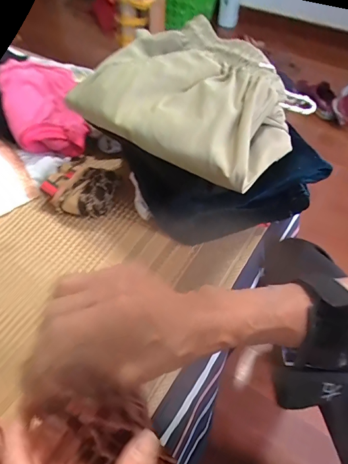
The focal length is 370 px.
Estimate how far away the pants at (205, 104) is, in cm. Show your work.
Edges: (113, 53), (292, 150)
True size ≈ 23.7 cm
Apparent size = sqrt((292 - 113)^2 + (150 - 53)^2) = 204 px
Depth = focal length * true size / apparent size = 370 * 23.7 / 204 = 43.0 cm
